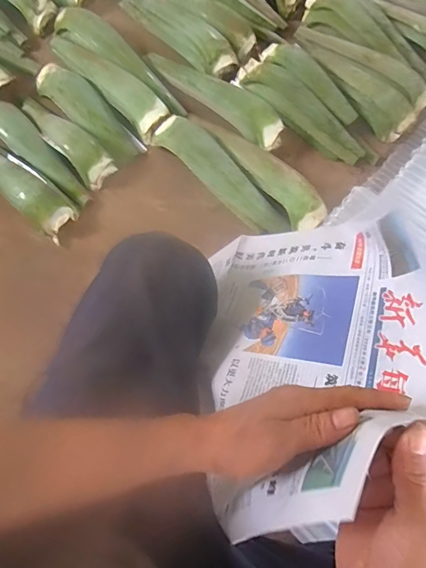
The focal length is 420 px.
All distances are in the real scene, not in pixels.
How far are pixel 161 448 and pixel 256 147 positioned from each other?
0.869 meters

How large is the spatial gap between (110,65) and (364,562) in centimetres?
119.2

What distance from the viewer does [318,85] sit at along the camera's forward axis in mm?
1090

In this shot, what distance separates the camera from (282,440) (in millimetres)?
283

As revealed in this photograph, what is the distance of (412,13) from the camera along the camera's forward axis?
1270mm

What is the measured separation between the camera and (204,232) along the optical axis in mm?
1036

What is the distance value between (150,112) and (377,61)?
63.2 centimetres

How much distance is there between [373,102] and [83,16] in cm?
82.1

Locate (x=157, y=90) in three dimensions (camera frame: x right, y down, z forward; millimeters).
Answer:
(-145, -509, 1097)

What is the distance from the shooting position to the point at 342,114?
1.098 metres

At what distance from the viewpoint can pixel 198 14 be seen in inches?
45.36

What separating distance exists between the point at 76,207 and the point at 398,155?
2.742 feet

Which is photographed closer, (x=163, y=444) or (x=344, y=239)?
(x=163, y=444)

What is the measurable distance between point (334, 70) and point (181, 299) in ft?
3.223

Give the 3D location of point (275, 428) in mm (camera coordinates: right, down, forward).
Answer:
(43, 100, 287)

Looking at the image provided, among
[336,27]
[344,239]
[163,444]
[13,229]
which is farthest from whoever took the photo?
[336,27]

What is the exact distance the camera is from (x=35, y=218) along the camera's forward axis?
3.111ft

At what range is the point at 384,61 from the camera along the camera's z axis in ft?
3.686

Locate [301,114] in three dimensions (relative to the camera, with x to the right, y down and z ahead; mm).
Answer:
(232, -444, 1094)

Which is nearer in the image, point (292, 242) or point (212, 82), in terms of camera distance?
point (292, 242)

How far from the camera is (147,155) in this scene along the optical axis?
41.79 inches

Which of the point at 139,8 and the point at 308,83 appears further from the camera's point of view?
the point at 139,8

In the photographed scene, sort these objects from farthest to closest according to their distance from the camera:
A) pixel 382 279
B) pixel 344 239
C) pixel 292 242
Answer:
pixel 292 242
pixel 344 239
pixel 382 279
